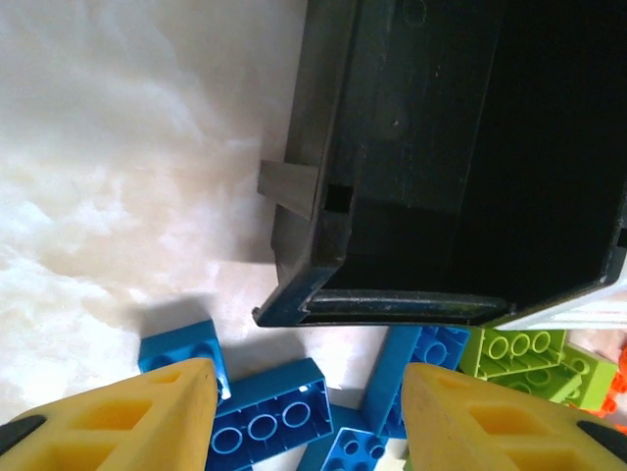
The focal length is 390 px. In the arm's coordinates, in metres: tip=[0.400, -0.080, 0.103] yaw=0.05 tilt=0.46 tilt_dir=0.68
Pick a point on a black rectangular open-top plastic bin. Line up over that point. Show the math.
Black rectangular open-top plastic bin: at (447, 186)
Going straight down, the gripper lands at: (261, 312)
Error right in the picture: about 0.106 m
Error up in the picture: about 0.040 m
Picture right, in the arm's axes = (cos(yaw), sin(yaw)) = (cos(0.05), sin(0.05)) = (0.999, 0.050)
Picture up, in the arm's axes = (-sin(yaw), cos(yaw)) = (-0.050, 0.999)
Move = error right * picture right + error up * picture up = 0.106 * (0.999, 0.050) + 0.040 * (-0.050, 0.999) = (0.104, 0.045) m
New position = tip + move = (0.400, -0.080) + (0.104, 0.045) = (0.504, -0.035) m
Length of the move = sqrt(0.104^2 + 0.045^2) = 0.113 m
Already lined up (within 0.02 m)? 0.113 >= 0.02, so no
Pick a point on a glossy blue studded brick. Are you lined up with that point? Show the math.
Glossy blue studded brick: at (351, 448)
Going straight down, the gripper lands at: (261, 312)
Error right in the picture: about 0.051 m
Error up in the picture: about -0.088 m
Picture right, in the arm's axes = (cos(yaw), sin(yaw)) = (cos(0.05), sin(0.05)) = (0.999, 0.050)
Picture up, in the arm's axes = (-sin(yaw), cos(yaw)) = (-0.050, 0.999)
Move = error right * picture right + error up * picture up = 0.051 * (0.999, 0.050) + (-0.088) * (-0.050, 0.999) = (0.055, -0.085) m
New position = tip + move = (0.400, -0.080) + (0.055, -0.085) = (0.455, -0.165) m
Length of the move = sqrt(0.055^2 + (-0.085)^2) = 0.101 m
Lined up (within 0.02 m)? 0.101 >= 0.02, so no
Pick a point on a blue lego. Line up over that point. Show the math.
Blue lego: at (277, 411)
Going straight down, the gripper lands at: (261, 312)
Error right in the picture: about 0.012 m
Error up in the picture: about -0.057 m
Picture right, in the arm's axes = (cos(yaw), sin(yaw)) = (cos(0.05), sin(0.05)) = (0.999, 0.050)
Picture up, in the arm's axes = (-sin(yaw), cos(yaw)) = (-0.050, 0.999)
Move = error right * picture right + error up * picture up = 0.012 * (0.999, 0.050) + (-0.057) * (-0.050, 0.999) = (0.015, -0.056) m
New position = tip + move = (0.400, -0.080) + (0.015, -0.056) = (0.415, -0.136) m
Length of the move = sqrt(0.015^2 + (-0.056)^2) = 0.058 m
Already lined up (within 0.02 m)? 0.058 >= 0.02, so no
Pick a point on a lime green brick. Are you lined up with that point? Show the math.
Lime green brick: at (495, 353)
Going straight down, the gripper lands at: (261, 312)
Error right in the picture: about 0.136 m
Error up in the picture: about -0.050 m
Picture right, in the arm's axes = (cos(yaw), sin(yaw)) = (cos(0.05), sin(0.05)) = (0.999, 0.050)
Picture up, in the arm's axes = (-sin(yaw), cos(yaw)) = (-0.050, 0.999)
Move = error right * picture right + error up * picture up = 0.136 * (0.999, 0.050) + (-0.050) * (-0.050, 0.999) = (0.138, -0.043) m
New position = tip + move = (0.400, -0.080) + (0.138, -0.043) = (0.538, -0.123) m
Length of the move = sqrt(0.138^2 + (-0.043)^2) = 0.145 m
Lined up (within 0.02 m)? 0.145 >= 0.02, so no
